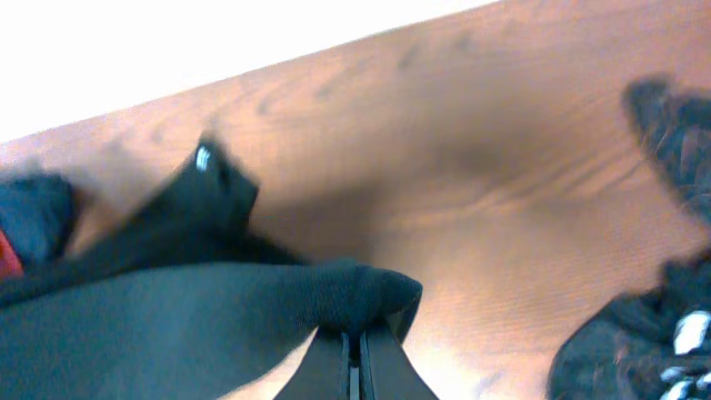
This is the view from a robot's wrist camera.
If I'm looking through this camera, how far away is the point at (291, 79)? I need it in cm. Reply in plain English.
Somewhere near 60.5 centimeters.
Depth reading at the point at (674, 172)? I need it in cm. Reply in plain English.
The camera is 41.1 centimeters from the point at (674, 172).
What distance separates the point at (518, 189) from the camera? I need it in cm. Reply in plain English.
Roughly 45.5 centimeters.
How far off is the point at (291, 79) from the point at (331, 173)? I need it in cm. Reply in plain English.
Roughly 19.6 centimeters.
Is the point at (120, 151) or is the point at (553, 90) the farther one from the camera? Reply in plain English.
The point at (120, 151), it's more distant.
